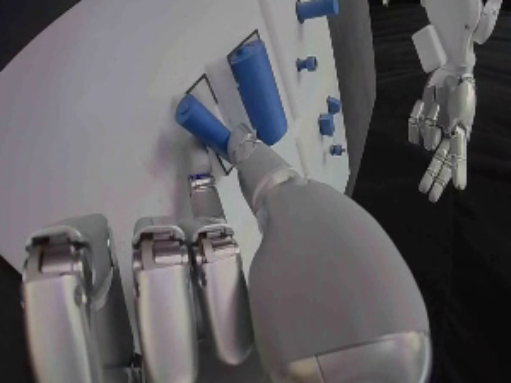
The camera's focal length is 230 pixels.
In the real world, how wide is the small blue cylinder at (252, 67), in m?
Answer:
0.025
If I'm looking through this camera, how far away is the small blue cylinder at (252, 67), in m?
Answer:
0.142
